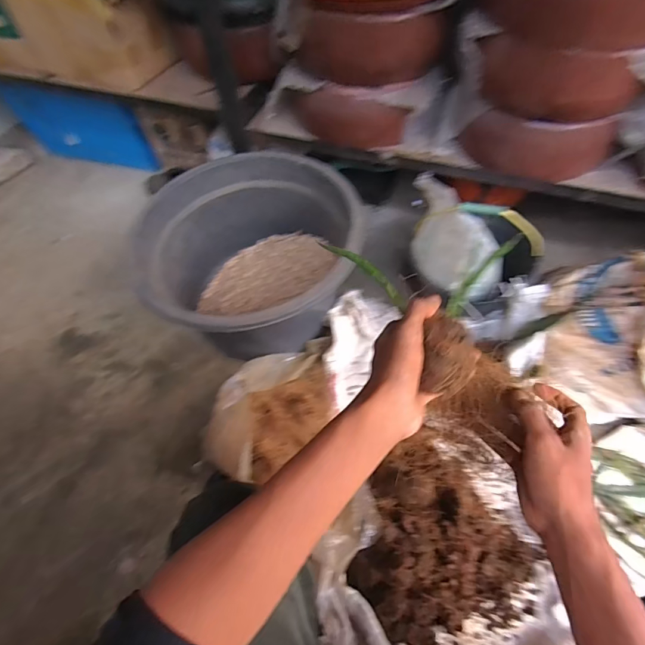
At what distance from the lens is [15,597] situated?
0.743 metres

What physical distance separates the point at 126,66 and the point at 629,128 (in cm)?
106.1

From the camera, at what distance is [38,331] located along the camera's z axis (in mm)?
1032

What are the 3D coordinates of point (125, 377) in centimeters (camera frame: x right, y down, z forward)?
(-49.9, 14.0, 97.7)

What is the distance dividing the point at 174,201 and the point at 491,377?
0.775 m

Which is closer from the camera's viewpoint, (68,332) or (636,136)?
(636,136)

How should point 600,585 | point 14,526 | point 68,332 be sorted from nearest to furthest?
point 600,585
point 14,526
point 68,332

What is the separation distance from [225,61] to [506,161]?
63.8 centimetres

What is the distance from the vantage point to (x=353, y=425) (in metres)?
0.303

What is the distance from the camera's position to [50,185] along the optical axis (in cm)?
126.1

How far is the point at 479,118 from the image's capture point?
0.783 metres

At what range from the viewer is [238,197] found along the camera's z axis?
1.092 m

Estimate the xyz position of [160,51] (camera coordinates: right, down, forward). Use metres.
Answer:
(-0.386, -0.645, 0.918)

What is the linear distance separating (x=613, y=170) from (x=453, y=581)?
83.7 centimetres

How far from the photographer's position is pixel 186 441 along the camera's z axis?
0.874 meters

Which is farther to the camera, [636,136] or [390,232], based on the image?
[390,232]

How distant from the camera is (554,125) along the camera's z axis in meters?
0.762

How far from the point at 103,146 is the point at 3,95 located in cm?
29.3

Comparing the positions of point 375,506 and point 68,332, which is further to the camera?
point 68,332

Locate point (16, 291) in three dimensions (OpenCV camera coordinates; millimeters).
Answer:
(-885, -91, 1118)

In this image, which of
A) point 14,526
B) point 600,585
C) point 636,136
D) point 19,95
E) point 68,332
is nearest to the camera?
point 600,585

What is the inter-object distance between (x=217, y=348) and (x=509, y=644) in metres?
0.782

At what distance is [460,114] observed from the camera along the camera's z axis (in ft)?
2.575
